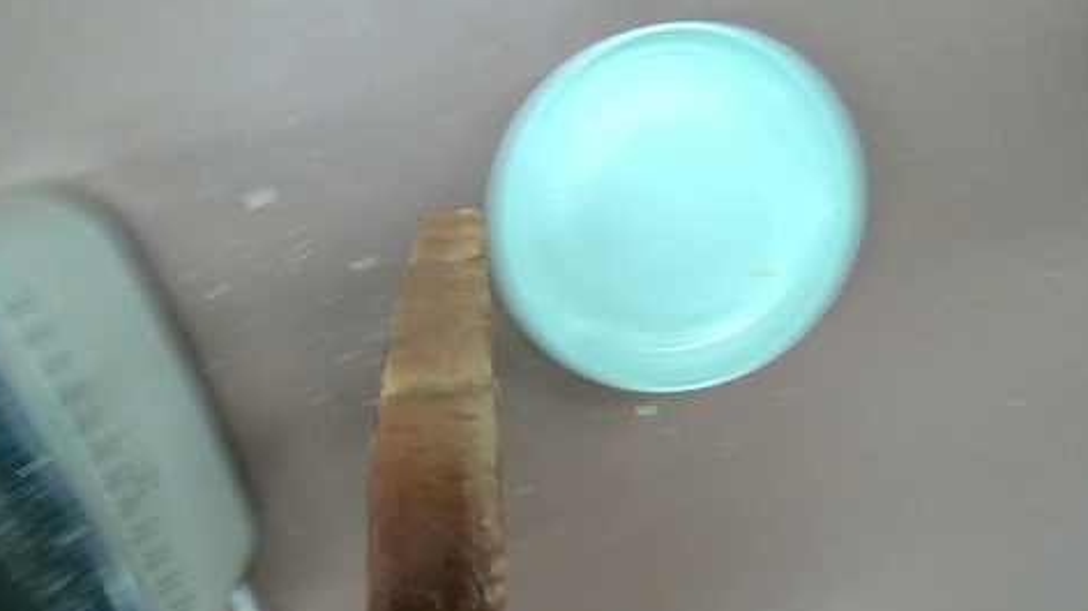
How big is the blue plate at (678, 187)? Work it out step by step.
True span ≈ 20.9 cm
Edge pixels: (487, 207), (863, 207)
Apparent span = 863 - 487 = 376 px
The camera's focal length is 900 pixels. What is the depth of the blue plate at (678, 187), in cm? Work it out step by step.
Distance from the camera = focal length * true span / apparent span = 900 * 20.9 / 376 = 50.0 cm
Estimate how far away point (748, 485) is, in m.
0.558
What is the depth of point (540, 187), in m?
0.480
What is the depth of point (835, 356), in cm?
53.7
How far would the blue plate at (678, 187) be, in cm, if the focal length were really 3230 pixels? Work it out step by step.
Distance from the camera = focal length * true span / apparent span = 3230 * 20.9 / 376 = 179.5 cm
